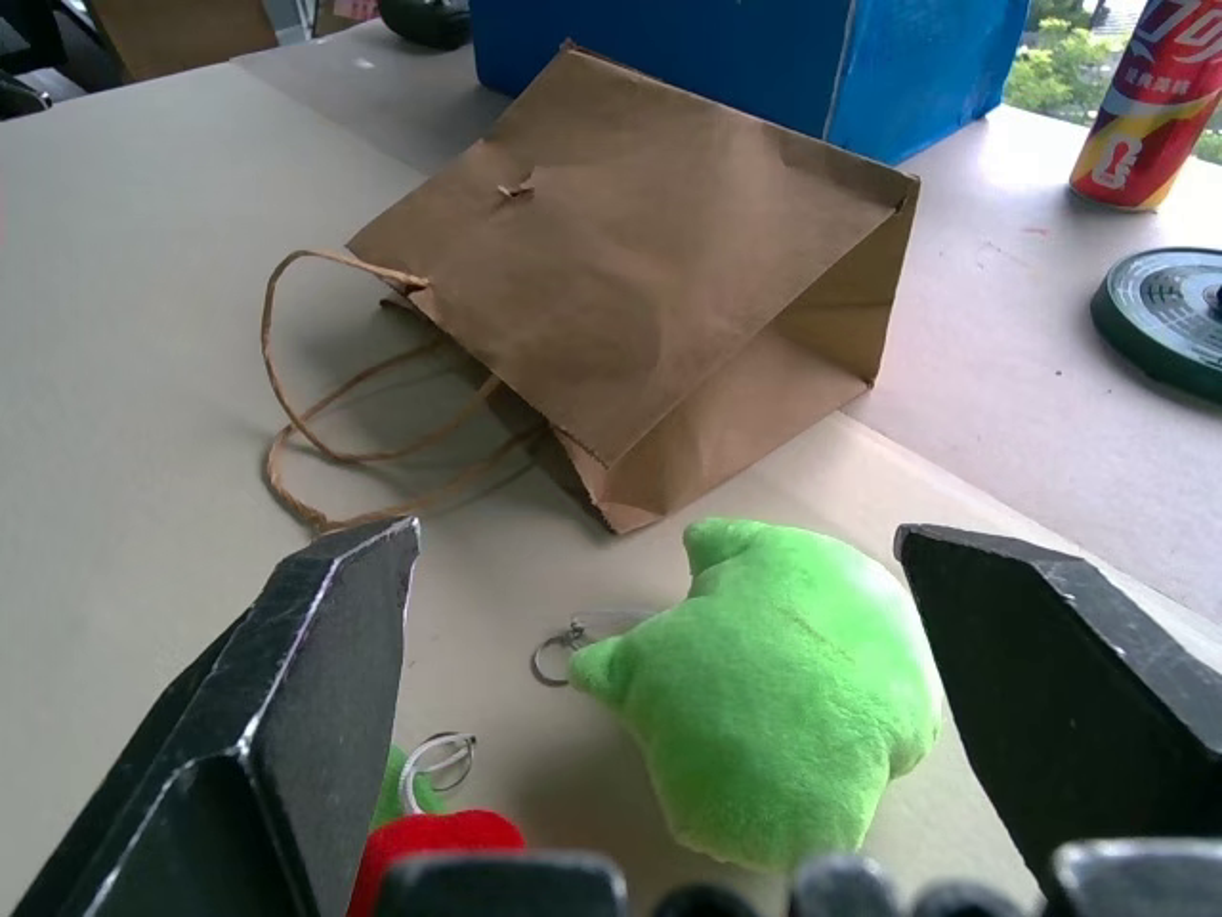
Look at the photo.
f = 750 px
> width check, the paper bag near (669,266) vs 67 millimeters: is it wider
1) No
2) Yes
2) Yes
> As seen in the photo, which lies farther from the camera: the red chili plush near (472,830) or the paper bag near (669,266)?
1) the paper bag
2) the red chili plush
1) the paper bag
